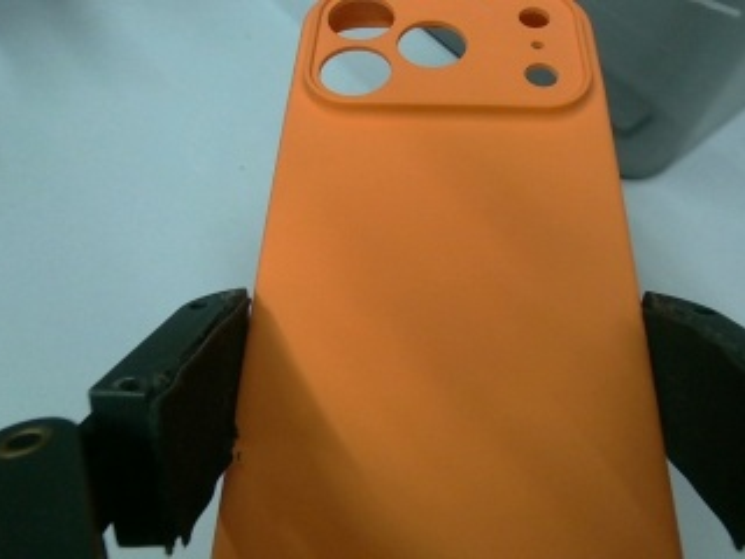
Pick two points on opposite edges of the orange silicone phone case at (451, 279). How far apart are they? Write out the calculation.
Actual size: about 6.2 cm
Endpoints: (259, 279), (634, 279)
Size in the image = 634 - 259 = 375 px
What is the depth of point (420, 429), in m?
0.073
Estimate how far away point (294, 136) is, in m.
0.097
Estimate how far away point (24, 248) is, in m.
0.193
